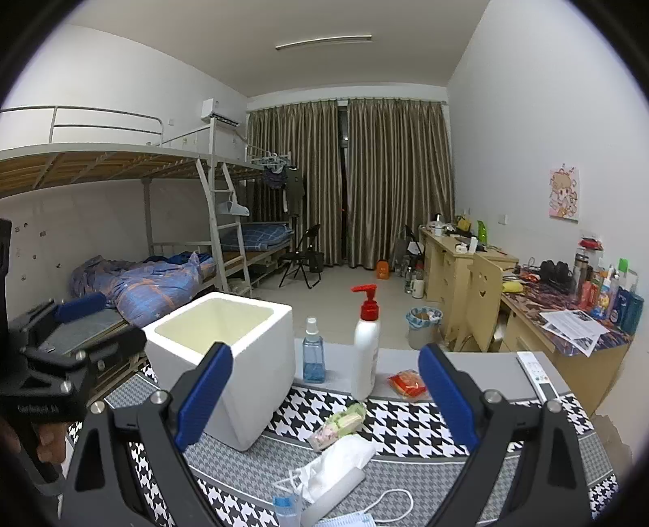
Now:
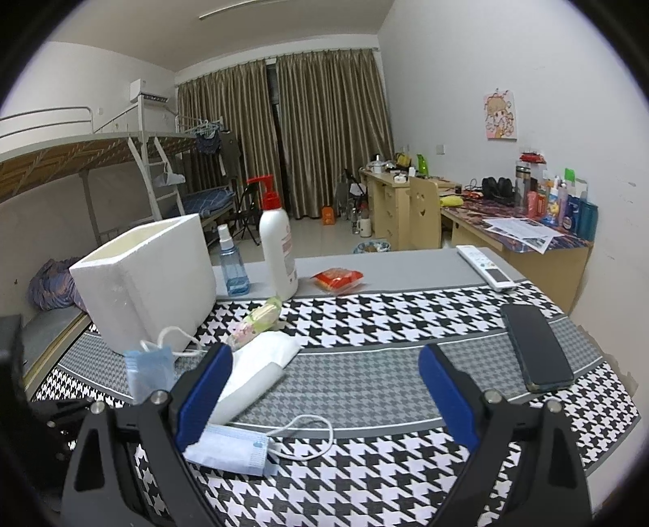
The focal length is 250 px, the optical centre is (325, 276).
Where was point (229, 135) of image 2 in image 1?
[296, 172]
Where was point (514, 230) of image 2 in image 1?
[566, 327]
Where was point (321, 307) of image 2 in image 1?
[395, 413]
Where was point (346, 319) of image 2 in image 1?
[417, 429]
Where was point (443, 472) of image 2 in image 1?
out of view
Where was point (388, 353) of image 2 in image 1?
[450, 467]
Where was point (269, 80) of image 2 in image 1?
[339, 121]
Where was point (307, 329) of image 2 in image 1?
[382, 435]
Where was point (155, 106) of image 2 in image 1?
[226, 129]
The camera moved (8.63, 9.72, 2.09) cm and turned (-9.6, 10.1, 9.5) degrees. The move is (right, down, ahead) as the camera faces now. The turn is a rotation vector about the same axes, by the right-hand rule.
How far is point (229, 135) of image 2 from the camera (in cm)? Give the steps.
Same point in image 1: (296, 172)
Lens distortion: too large to triangulate
Depth by eye ≈ 307.1 cm
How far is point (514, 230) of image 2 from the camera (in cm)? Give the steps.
Same point in image 1: (566, 327)
Lens distortion: too large to triangulate
Depth by eye ≈ 62.6 cm
